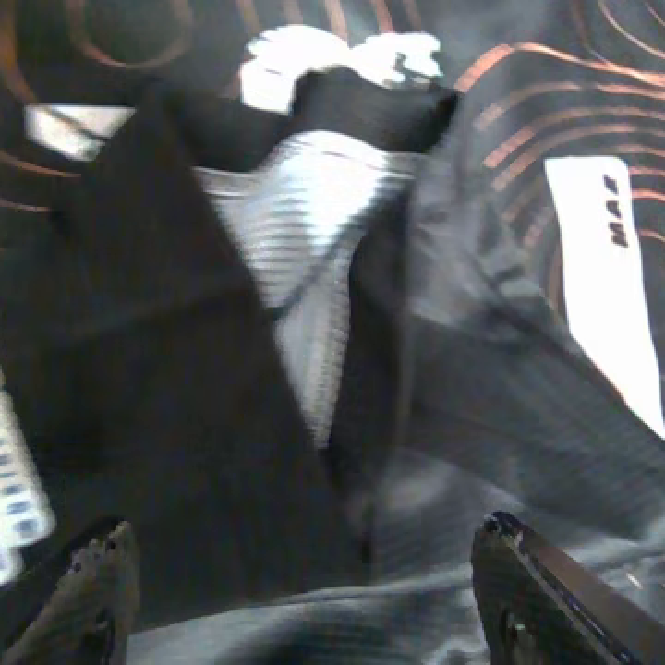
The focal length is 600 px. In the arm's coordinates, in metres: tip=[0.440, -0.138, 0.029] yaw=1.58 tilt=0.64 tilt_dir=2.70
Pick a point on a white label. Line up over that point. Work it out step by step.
White label: pixel (588, 178)
Going straight down, the gripper lands at: (253, 510)
Gap right in the picture ~ 0.092 m
Gap up in the picture ~ 0.084 m
Picture right, in the arm's axes = (cos(yaw), sin(yaw)) = (cos(1.58), sin(1.58)) = (-0.009, 1.000)
Picture up, in the arm's axes = (-sin(yaw), cos(yaw)) = (-1.000, -0.009)
Move = gap right * picture right + gap up * picture up = 0.092 * (-0.009, 1.000) + 0.084 * (-1.000, -0.009) = (-0.085, 0.091) m
Goal = tip + move = (0.440, -0.138) + (-0.085, 0.091) = (0.355, -0.047) m
Length of the move = sqrt((-0.085)**2 + 0.091**2) = 0.125 m
Lined up to begin with (within 0.02 m)? 0.125 >= 0.02, so no
